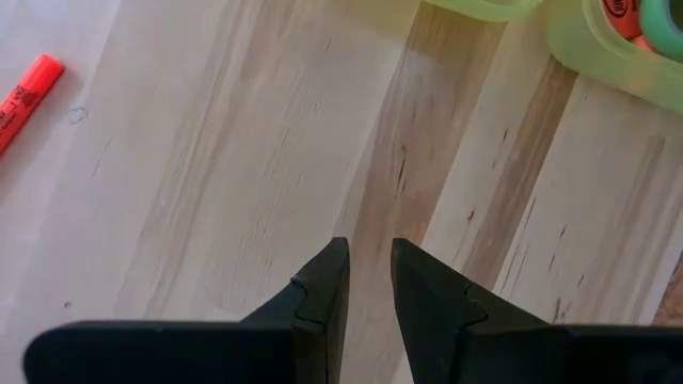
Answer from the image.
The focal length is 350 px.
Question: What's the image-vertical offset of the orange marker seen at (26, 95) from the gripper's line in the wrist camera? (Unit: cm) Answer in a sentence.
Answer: I'd say 4.5 centimetres up.

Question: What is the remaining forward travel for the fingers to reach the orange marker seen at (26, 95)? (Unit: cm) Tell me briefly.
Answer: 6.7 centimetres from the fingertips.

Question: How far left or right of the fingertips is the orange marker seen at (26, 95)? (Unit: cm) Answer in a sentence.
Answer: My estimate is 15.7 centimetres left.

